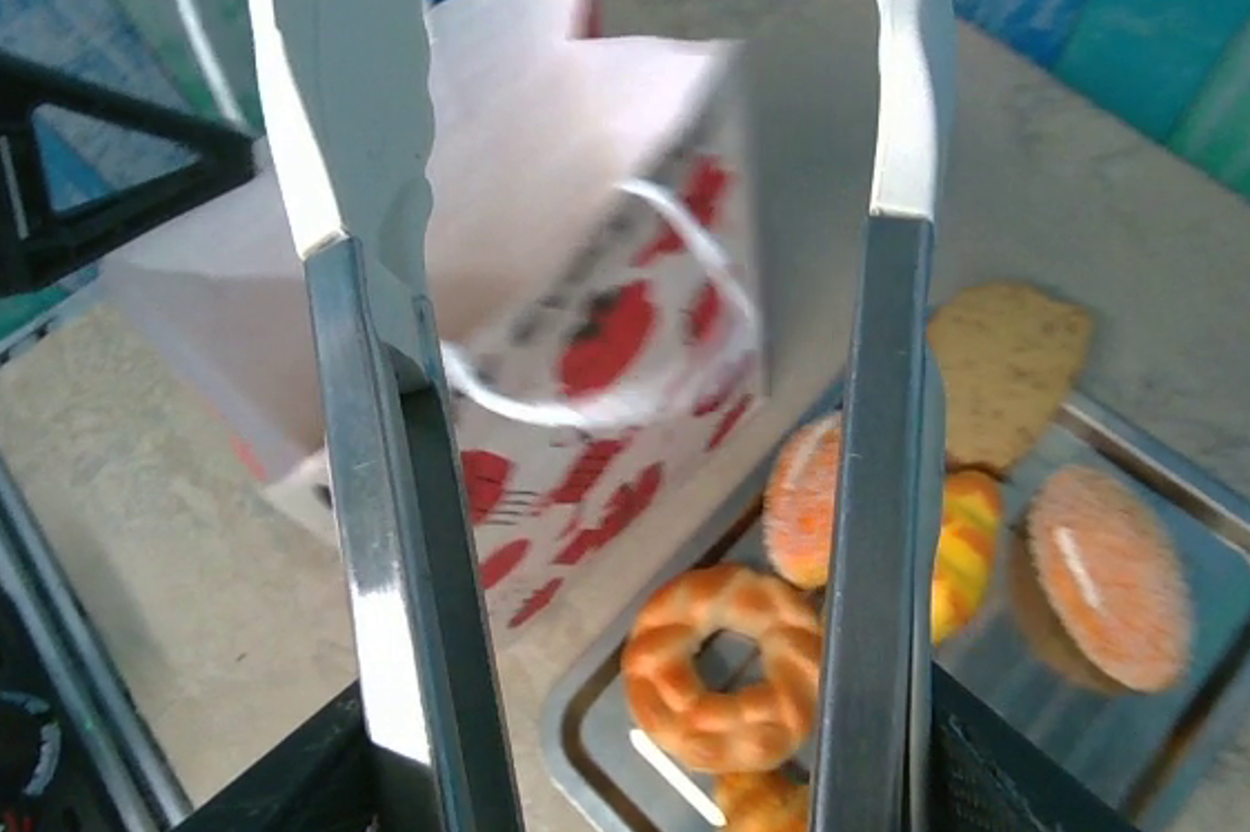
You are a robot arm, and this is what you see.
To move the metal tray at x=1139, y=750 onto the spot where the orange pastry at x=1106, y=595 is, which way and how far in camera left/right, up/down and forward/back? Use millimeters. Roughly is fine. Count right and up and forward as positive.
[-21, 79, -8]
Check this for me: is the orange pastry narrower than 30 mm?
No
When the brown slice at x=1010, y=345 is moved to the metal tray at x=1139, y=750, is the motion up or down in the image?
down
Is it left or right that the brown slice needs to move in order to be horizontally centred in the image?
left
